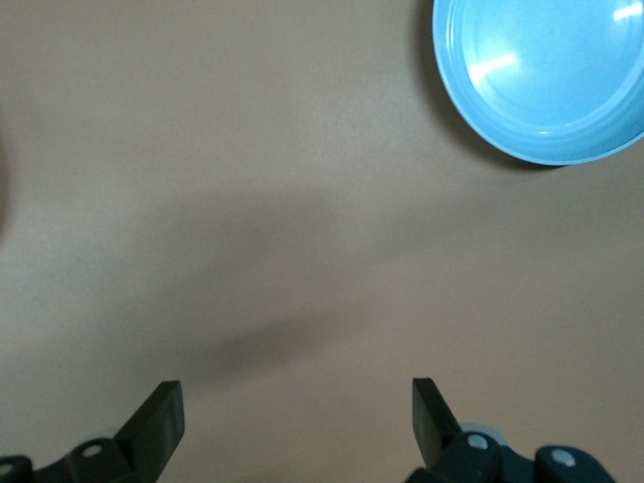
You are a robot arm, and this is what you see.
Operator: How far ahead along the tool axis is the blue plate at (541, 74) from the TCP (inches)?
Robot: 6 in.
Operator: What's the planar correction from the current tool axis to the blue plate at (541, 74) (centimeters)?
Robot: 18 cm to the right; 17 cm up.
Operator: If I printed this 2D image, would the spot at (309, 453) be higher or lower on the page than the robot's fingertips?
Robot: Lower.
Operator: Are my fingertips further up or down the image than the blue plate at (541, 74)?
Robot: Down.
